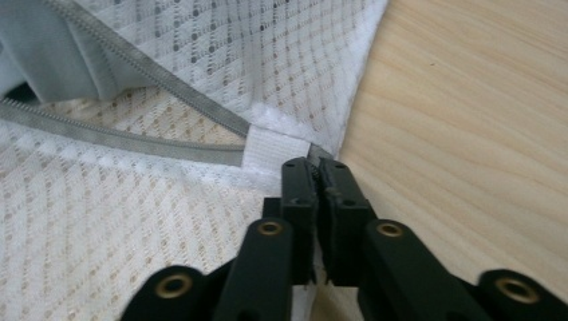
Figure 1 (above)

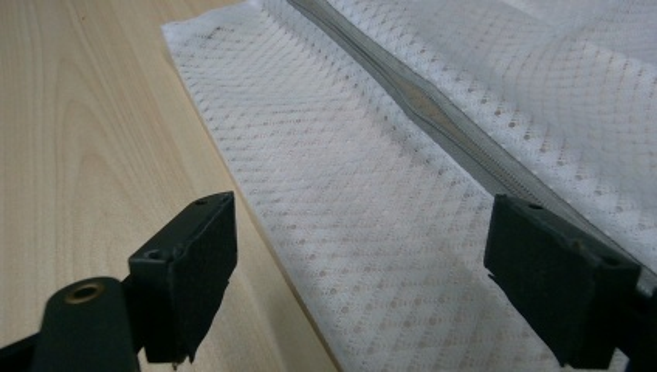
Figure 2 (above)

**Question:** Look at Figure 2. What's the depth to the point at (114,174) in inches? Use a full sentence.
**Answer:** From the look of it, the point at (114,174) is 5.8 in from the camera.

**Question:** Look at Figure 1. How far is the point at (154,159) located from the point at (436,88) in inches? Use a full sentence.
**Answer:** The vector from the point at (154,159) to the point at (436,88) has a length of 5.2 in.

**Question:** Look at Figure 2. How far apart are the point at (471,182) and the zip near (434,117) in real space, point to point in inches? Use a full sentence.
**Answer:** The distance from the point at (471,182) to the zip near (434,117) is 1.2 in.

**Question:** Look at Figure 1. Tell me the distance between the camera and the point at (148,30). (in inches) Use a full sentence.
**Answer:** The distance between the lens and the point at (148,30) is 3.7 in.

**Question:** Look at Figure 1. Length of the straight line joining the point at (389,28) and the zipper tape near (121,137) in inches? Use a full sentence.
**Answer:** As the crow flies, the point at (389,28) to the zipper tape near (121,137) is 5.7 in.

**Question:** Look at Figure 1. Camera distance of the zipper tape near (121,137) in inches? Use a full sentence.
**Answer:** From the lens, the zipper tape near (121,137) is about 5.0 in away.

